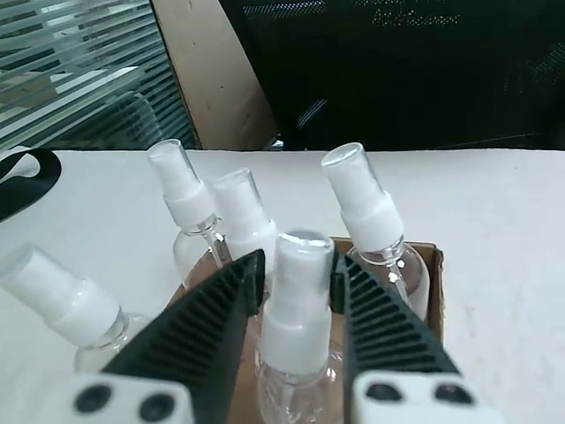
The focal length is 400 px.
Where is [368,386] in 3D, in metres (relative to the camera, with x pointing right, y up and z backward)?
(0.015, -0.034, -0.078)

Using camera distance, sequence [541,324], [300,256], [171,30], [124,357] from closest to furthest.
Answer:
[124,357], [300,256], [541,324], [171,30]

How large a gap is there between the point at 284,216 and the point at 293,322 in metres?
0.276

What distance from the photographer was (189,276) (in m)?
0.230

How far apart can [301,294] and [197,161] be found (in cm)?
44.6

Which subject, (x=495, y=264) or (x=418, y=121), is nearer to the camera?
(x=495, y=264)

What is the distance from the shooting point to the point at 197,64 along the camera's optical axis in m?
1.088

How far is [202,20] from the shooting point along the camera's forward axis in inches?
41.21

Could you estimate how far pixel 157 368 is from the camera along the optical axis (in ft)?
0.285

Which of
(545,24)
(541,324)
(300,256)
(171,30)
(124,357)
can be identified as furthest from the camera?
(171,30)

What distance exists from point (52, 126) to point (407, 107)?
772 mm

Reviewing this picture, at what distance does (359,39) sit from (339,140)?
14.3 cm

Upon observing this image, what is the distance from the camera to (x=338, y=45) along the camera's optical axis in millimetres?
490

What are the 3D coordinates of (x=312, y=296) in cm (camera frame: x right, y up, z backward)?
(0.8, -2.9, -13.5)

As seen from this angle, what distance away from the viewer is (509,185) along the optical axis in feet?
1.294

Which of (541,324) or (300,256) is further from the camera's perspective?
(541,324)

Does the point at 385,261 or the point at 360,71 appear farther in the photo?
the point at 360,71

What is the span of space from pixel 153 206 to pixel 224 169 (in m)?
0.102

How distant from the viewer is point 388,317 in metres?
0.105

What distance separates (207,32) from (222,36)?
4.6 cm

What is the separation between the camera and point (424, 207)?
386 millimetres

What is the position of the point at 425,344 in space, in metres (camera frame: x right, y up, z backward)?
(0.032, -0.031, -0.094)

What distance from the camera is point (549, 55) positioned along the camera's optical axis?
1.458 ft
